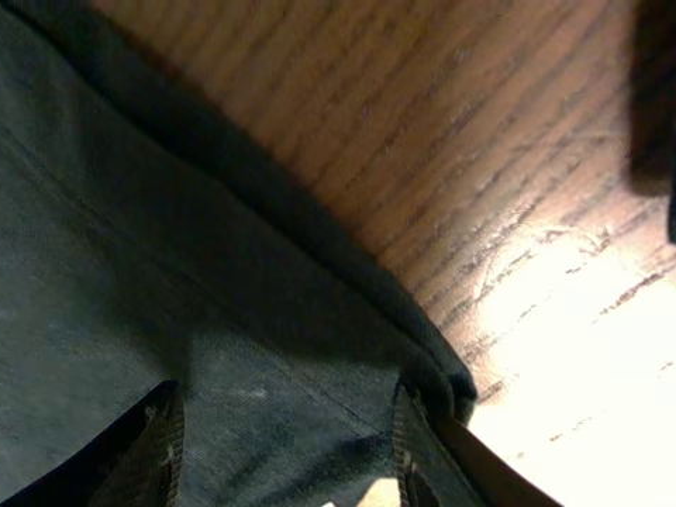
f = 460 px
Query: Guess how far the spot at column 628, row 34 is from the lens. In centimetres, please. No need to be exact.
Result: 7 centimetres
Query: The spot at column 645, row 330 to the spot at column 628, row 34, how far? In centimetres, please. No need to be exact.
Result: 5 centimetres
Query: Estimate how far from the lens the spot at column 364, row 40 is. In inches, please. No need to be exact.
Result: 3 inches
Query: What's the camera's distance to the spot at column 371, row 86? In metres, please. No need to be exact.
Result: 0.07 metres
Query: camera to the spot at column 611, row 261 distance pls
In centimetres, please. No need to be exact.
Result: 8 centimetres
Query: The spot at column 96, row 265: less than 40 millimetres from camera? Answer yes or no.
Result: no
